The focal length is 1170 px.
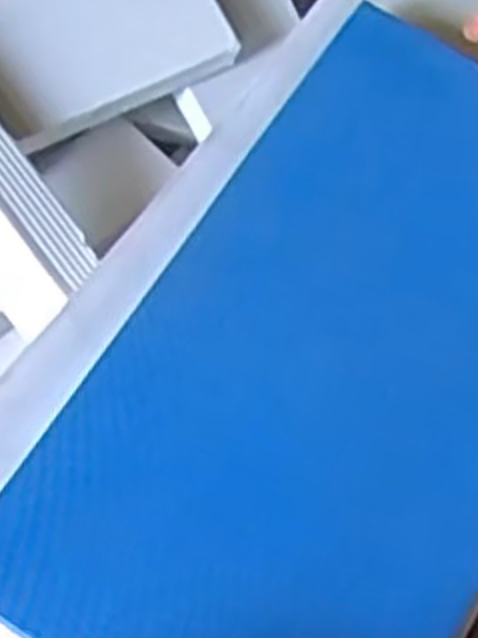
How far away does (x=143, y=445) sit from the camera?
421 millimetres

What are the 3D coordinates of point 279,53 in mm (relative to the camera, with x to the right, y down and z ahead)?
(17, -114, 499)

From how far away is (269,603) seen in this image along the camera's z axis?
40.3 cm

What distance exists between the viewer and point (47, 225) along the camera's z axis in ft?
1.484

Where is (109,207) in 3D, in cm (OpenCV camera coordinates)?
(-5.4, -4.6, 48.0)

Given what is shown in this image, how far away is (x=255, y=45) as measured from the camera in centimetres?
51.1

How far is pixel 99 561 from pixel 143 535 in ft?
0.060

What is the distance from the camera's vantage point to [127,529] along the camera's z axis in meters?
0.403

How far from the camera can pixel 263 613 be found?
1.317ft

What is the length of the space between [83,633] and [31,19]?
25.4 cm

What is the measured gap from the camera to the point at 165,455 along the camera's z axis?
1.386ft

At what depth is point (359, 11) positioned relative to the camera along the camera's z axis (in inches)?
18.96

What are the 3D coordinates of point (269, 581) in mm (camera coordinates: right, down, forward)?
(10, 90, 408)

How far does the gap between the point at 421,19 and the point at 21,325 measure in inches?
8.54

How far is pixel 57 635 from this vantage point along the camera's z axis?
37.9cm
